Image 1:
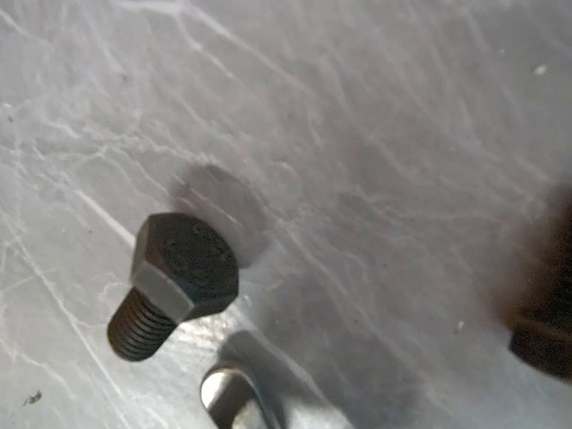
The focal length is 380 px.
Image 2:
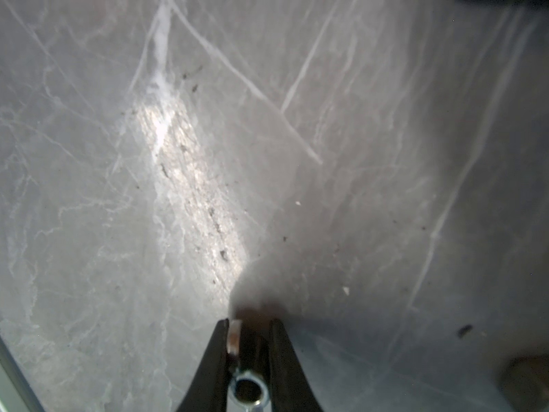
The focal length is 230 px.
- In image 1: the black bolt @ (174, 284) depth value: 0.070 m
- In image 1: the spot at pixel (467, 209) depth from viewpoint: 0.083 m
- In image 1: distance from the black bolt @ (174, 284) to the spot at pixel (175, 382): 0.045 m
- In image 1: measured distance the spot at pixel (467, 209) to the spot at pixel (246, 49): 0.056 m
